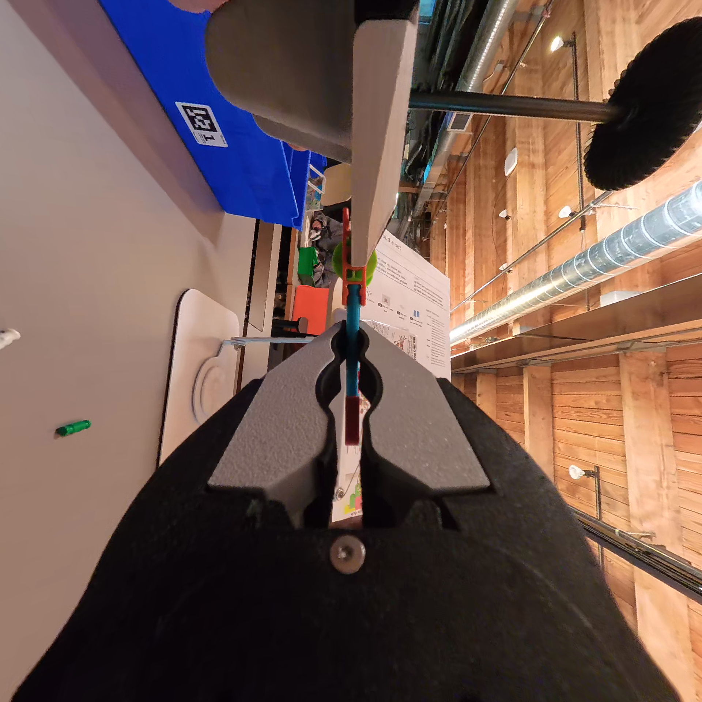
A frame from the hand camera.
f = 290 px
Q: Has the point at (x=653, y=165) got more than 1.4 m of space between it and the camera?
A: Nope.
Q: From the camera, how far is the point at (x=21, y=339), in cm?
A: Around 15.8 cm.
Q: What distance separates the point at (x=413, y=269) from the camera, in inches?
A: About 18.9 in.
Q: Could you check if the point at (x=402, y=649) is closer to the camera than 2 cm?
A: Nope.
